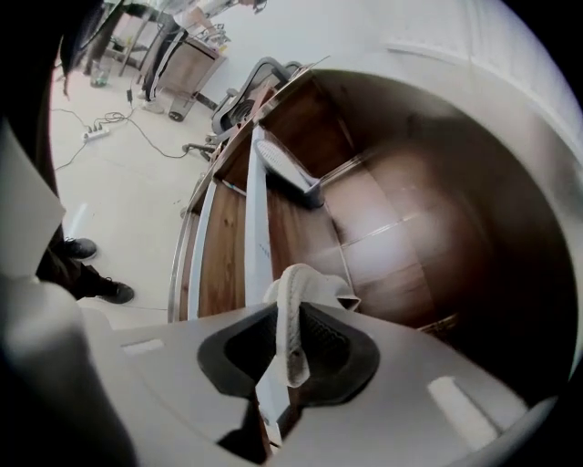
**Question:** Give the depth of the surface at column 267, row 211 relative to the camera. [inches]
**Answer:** 9.0 in

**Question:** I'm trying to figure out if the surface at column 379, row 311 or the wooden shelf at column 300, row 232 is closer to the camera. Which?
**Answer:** the wooden shelf at column 300, row 232

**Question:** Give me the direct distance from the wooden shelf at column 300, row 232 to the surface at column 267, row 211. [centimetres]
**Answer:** 9.9 cm

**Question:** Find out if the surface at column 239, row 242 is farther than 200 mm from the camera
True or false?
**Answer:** true

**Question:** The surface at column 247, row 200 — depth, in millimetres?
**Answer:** 221 mm

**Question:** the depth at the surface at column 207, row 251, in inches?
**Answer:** 15.8 in

